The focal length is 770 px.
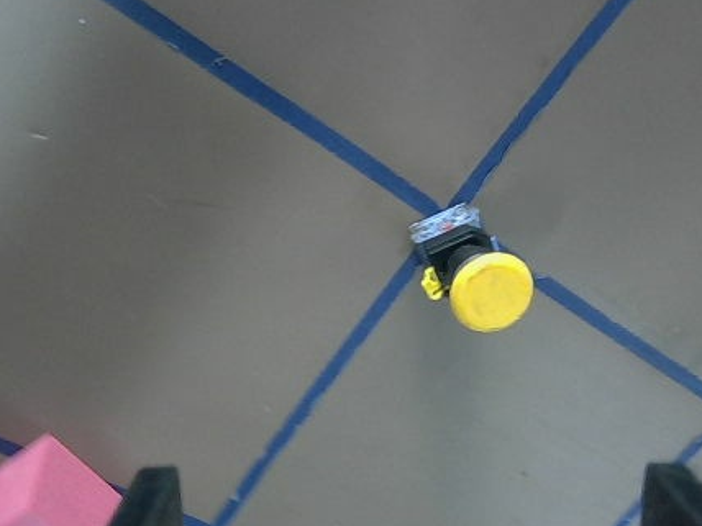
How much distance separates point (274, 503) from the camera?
458mm

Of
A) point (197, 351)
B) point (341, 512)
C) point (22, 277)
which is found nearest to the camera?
point (22, 277)

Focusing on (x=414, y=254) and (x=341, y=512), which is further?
(x=341, y=512)

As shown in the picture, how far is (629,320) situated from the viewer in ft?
1.475

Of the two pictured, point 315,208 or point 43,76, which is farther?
point 315,208

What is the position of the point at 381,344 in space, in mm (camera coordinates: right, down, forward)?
(17, 46, 428)

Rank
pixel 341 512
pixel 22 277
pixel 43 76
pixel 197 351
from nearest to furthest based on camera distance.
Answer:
pixel 43 76 → pixel 22 277 → pixel 197 351 → pixel 341 512

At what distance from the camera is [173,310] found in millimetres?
399

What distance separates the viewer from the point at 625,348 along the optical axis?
1.501 ft

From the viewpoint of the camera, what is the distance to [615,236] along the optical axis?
426 millimetres

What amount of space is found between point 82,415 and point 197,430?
62 millimetres

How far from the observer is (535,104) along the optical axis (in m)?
0.388

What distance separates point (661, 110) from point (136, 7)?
0.865ft

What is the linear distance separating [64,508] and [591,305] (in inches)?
12.04

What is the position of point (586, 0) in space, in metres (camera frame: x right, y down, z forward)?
(0.112, -0.125, 0.371)

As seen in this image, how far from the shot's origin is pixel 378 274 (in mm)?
410

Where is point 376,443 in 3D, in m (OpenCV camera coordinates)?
(0.015, 0.108, 0.454)

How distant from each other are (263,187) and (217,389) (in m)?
0.118

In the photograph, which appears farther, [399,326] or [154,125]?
[399,326]

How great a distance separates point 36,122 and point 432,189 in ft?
0.628

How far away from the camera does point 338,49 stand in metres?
0.361

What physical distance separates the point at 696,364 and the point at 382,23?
28.7 cm

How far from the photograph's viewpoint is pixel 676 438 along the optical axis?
492 millimetres
